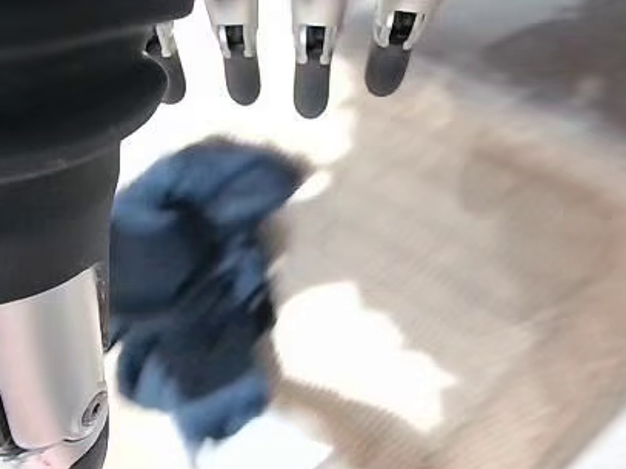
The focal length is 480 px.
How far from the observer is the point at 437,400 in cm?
33.6

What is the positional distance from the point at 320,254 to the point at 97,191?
283mm

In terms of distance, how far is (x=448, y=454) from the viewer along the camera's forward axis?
33.6 cm

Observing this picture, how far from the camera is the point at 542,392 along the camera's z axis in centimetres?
31.5

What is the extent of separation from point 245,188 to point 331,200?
6.1 centimetres

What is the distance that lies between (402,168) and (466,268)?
2.97 inches

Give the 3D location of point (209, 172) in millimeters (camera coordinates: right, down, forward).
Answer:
(-72, -43, 329)

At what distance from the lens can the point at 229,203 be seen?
332mm

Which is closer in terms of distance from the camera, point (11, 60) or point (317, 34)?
point (11, 60)

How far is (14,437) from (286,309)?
0.936 feet

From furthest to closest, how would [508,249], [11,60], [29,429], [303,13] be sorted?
[508,249] > [303,13] > [29,429] > [11,60]

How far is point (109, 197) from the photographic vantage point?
70mm

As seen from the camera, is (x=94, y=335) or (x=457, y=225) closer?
(x=94, y=335)

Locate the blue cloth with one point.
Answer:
(193, 289)

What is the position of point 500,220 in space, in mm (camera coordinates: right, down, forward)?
(114, -9, 321)

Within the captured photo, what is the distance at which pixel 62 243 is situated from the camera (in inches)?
2.49

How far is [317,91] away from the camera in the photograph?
0.582ft

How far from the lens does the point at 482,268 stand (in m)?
0.324
